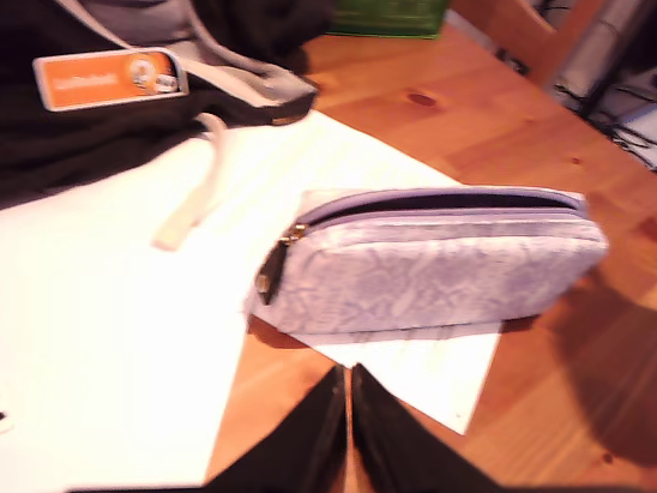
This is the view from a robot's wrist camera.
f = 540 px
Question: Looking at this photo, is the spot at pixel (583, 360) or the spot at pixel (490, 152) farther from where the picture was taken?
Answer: the spot at pixel (490, 152)

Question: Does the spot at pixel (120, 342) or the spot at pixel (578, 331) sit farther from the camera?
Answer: the spot at pixel (578, 331)

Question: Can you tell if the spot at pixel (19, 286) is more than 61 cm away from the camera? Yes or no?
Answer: no

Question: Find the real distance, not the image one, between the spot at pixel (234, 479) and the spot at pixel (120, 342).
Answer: approximately 22.0 cm

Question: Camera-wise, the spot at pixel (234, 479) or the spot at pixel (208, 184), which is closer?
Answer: the spot at pixel (234, 479)

